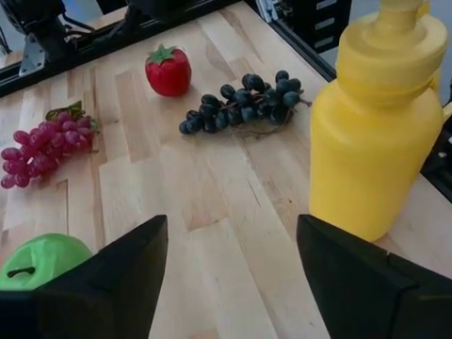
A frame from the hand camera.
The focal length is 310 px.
> Suppose the image is mirrored top-to-bottom; is the red fruit seen at (x=167, y=66) then positioned lower in it than the yellow squeeze bottle seen at (x=378, y=118)?
yes
> Zoomed in at the bottom of this image and scrolling up, which of the green apple or the red fruit seen at (x=167, y=66) comes into view first?
the green apple
> If the arm adds an item to the right end of the row formed by the yellow squeeze bottle seen at (x=378, y=118) and the green apple, which one does it go next to, the yellow squeeze bottle seen at (x=378, y=118) or the green apple?
the yellow squeeze bottle
> Suppose someone insists the yellow squeeze bottle seen at (x=378, y=118) is not closer to the camera than the red fruit seen at (x=167, y=66). Are they wrong or right?
wrong
> If the image is cropped to the columns between its right edge and the yellow squeeze bottle seen at (x=378, y=118)'s center, is the green apple's center inside the crop?
no
> If the photo were read like a map with north at the top, which of the green apple or the yellow squeeze bottle seen at (x=378, y=118) would be further north?
the yellow squeeze bottle
